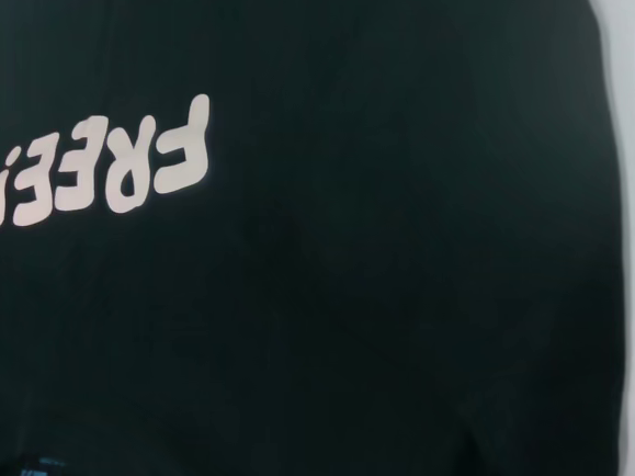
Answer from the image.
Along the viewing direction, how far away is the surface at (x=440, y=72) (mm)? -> 244 mm.
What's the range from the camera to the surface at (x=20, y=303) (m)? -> Around 0.363 m.
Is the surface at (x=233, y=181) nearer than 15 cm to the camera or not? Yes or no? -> No
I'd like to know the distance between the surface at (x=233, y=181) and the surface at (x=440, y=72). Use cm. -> About 10.2 cm apart.
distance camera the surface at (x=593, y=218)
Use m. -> It's about 0.201 m away.
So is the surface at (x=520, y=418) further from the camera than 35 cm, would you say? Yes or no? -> No
